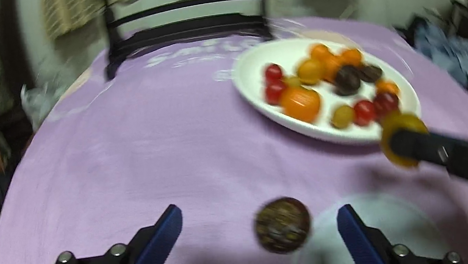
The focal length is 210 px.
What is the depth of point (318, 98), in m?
0.206
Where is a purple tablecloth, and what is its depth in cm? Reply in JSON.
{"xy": [138, 135], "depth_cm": 21.6}
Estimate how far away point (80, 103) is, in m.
0.263
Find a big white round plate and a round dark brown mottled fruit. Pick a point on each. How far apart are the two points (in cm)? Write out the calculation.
Big white round plate: at (255, 100), depth ≈ 20.2 cm
Round dark brown mottled fruit: at (282, 224), depth ≈ 13.7 cm
Difference across the image ≈ 9.9 cm
Depth difference = 20.2 − 13.7 = 6.5 cm
Straight-line distance = √(difference across the image² + depth difference²) = √(9.9² + 6.5²) = 11.8 cm
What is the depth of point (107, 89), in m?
0.293
